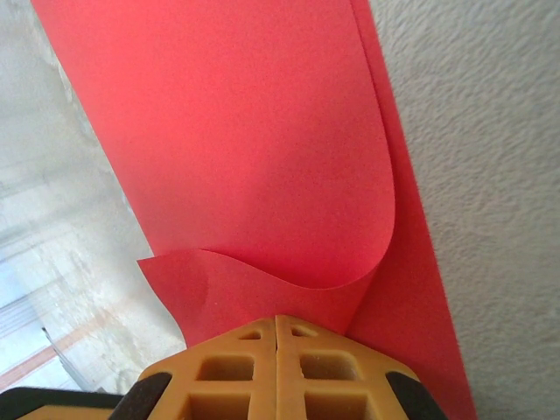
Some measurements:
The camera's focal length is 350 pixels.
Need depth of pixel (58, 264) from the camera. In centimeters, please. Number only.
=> 26.5
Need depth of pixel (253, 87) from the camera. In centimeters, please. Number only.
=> 6.6
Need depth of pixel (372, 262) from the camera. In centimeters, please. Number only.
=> 6.5
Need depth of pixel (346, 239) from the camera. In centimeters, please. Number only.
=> 6.7
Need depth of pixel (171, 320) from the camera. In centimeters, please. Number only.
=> 14.9
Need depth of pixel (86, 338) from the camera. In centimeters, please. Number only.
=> 32.5
